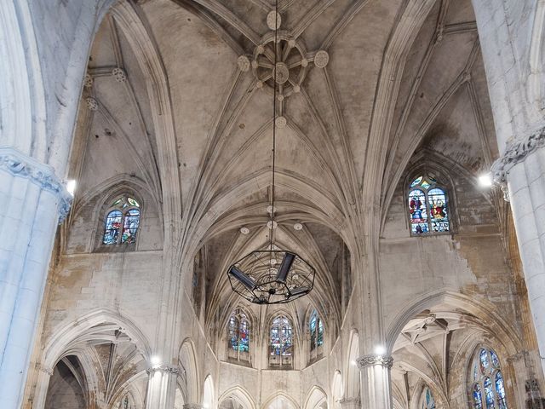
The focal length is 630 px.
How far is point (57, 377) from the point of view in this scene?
81.9 feet

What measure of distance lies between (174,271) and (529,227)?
540 inches

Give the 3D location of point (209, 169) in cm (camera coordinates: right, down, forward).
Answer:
(-210, -116, 2128)

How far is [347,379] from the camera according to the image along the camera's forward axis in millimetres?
23734

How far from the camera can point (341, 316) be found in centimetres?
2692

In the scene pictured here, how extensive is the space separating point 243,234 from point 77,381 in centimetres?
886

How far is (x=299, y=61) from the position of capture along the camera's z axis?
19.5 meters

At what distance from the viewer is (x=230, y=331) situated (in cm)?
3105

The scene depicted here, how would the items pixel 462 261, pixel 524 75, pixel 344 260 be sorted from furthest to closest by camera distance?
pixel 344 260, pixel 462 261, pixel 524 75

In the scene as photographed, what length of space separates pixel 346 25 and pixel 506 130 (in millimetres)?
10727

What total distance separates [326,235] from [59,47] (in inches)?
720

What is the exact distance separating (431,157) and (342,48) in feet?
16.3

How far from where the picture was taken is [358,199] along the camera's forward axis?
67.2ft

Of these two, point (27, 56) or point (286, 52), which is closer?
point (27, 56)

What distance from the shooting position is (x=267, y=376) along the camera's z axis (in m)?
30.5

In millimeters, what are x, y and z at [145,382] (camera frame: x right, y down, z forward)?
(-5735, 7998, 28516)

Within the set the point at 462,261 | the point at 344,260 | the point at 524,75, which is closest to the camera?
the point at 524,75

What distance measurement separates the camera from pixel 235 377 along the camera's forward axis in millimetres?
29500

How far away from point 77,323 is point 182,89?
7945 millimetres

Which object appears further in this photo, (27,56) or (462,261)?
(462,261)

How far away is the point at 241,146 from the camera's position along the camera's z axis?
21594 millimetres

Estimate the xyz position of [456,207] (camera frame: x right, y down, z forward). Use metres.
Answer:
(5.84, 0.09, 20.14)

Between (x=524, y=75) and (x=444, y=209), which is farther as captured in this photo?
(x=444, y=209)
